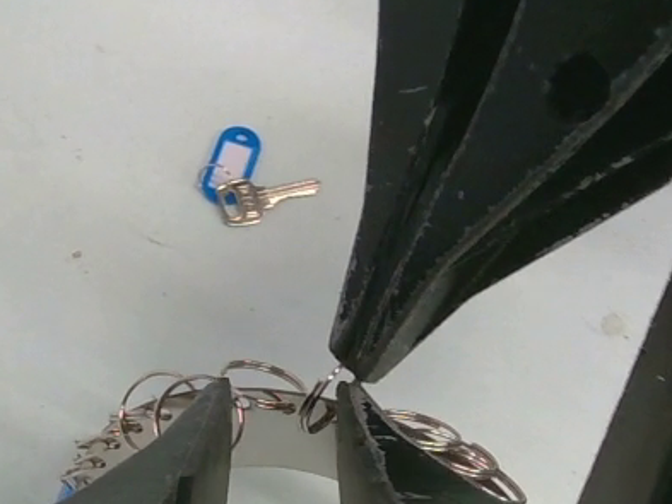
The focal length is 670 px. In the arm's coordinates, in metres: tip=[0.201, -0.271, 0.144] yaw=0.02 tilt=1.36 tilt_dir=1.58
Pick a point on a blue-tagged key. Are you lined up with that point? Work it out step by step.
Blue-tagged key: pixel (236, 154)
Where the gripper would land, going straight down: (274, 450)
Gap right in the image: about -0.017 m
Gap up in the image: about 0.181 m
Image right, in the arm's axes = (cos(yaw), sin(yaw)) = (cos(0.02), sin(0.02)) = (1.000, 0.020)
Image up, in the arm's axes = (-sin(yaw), cos(yaw)) = (-0.020, 1.000)
Move = gap right * image right + gap up * image up = -0.017 * (1.000, 0.020) + 0.181 * (-0.020, 1.000) = (-0.021, 0.181) m
Target = tip + move = (0.201, -0.271) + (-0.021, 0.181) = (0.180, -0.090) m
Length of the move = sqrt((-0.021)^2 + 0.181^2) = 0.182 m
Lined up (within 0.02 m)? 0.182 >= 0.02, so no
